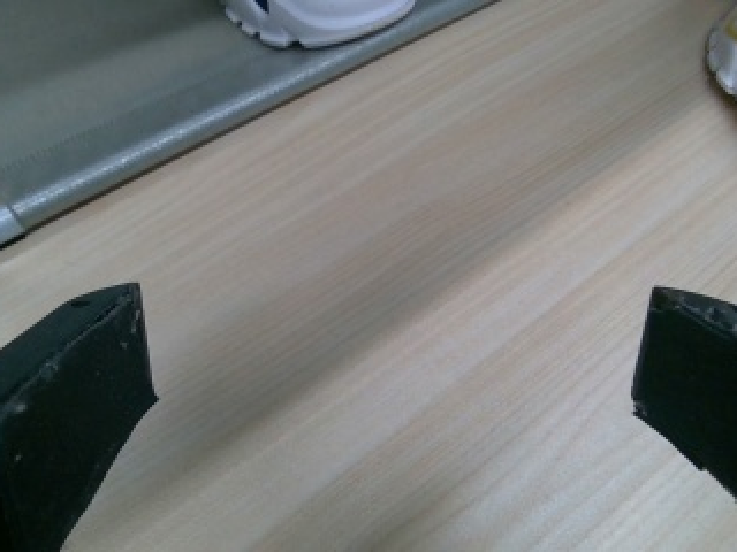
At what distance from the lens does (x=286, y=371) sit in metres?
0.156

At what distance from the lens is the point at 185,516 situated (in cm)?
13.3

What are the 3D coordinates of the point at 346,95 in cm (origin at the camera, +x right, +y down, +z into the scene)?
(-1.0, -7.9, 21.8)

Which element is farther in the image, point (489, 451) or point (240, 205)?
point (240, 205)

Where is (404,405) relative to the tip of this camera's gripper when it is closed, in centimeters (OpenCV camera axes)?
(0.6, 3.2, 4.0)

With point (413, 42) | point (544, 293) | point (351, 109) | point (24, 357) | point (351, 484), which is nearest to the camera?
point (24, 357)

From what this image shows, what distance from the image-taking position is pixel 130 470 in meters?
0.137

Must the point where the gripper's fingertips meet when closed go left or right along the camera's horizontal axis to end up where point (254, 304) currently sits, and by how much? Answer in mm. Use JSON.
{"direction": "left", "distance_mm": 42}

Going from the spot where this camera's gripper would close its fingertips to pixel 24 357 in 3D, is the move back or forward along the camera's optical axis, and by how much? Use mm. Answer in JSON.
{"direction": "back", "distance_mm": 49}

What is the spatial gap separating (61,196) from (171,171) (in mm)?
39

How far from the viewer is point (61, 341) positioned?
2.70 inches

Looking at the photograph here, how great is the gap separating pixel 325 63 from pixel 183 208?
9.0 cm

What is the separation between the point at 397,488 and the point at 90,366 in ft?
0.321

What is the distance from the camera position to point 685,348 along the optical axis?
8.1cm

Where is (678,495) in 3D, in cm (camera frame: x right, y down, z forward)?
(9.0, 6.4, 14.9)

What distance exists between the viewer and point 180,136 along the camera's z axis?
18.8 centimetres

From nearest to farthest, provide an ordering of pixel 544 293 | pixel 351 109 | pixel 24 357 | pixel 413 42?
pixel 24 357
pixel 544 293
pixel 351 109
pixel 413 42

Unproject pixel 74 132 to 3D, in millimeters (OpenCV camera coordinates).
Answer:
(-114, -56, 189)

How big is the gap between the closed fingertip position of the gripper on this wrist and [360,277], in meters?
0.061

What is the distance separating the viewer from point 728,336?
2.90 inches

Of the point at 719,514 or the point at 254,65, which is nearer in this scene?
the point at 719,514

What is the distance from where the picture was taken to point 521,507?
143 mm

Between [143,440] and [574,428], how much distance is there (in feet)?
0.423

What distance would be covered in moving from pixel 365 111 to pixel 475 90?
0.053 m

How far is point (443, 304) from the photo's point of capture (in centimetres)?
17.2

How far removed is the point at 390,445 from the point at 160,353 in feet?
0.252

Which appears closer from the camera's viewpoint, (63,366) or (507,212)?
(63,366)
